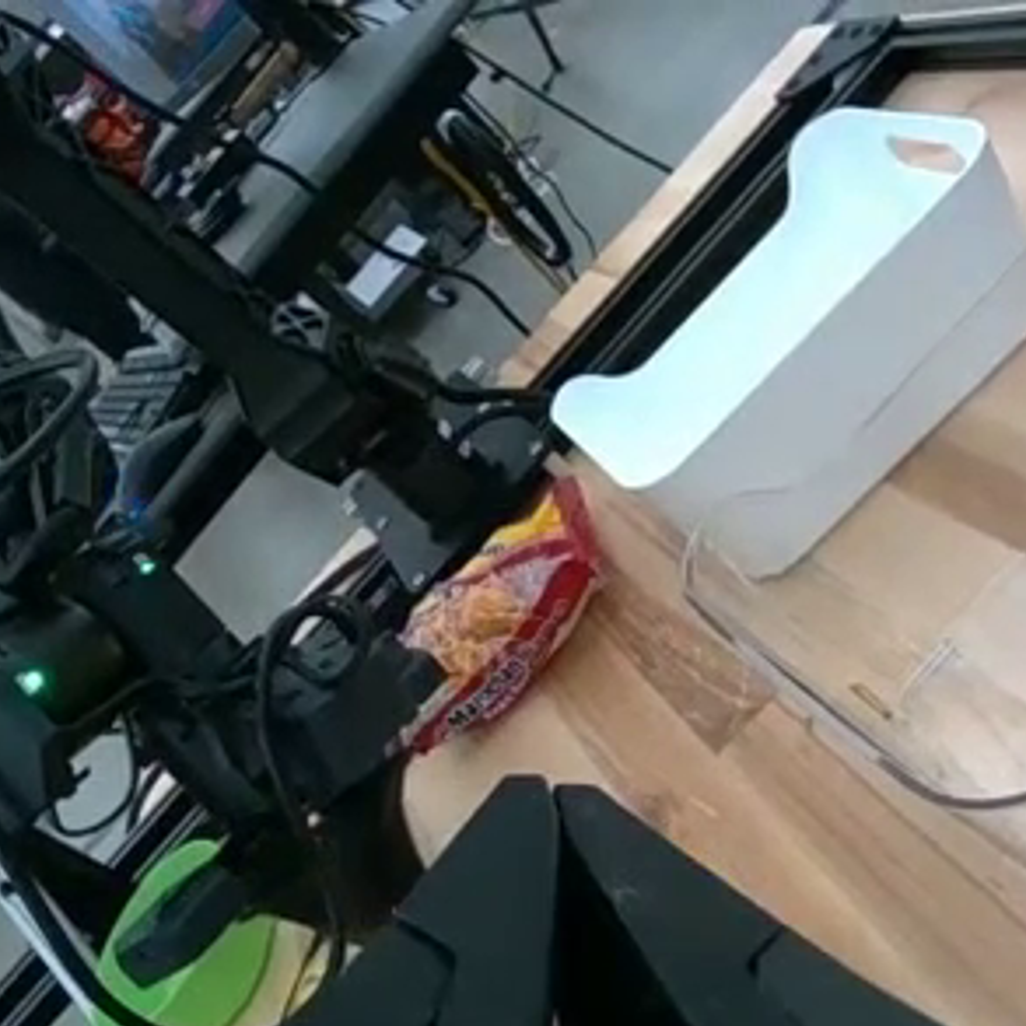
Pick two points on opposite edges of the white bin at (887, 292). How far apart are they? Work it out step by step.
Real size: about 18.0 cm
Edges: (648, 500), (992, 156)
Apparent size = sqrt((992 - 648)^2 + (500 - 156)^2) = 486 px
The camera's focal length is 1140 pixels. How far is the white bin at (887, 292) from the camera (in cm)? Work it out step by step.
Depth = focal length * real size / apparent size = 1140 * 18.0 / 486 = 42.2 cm
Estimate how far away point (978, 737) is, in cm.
38.3
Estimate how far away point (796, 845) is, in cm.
41.3
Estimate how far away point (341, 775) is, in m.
0.43
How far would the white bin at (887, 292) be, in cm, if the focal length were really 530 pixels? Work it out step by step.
Depth = focal length * real size / apparent size = 530 * 18.0 / 486 = 19.6 cm
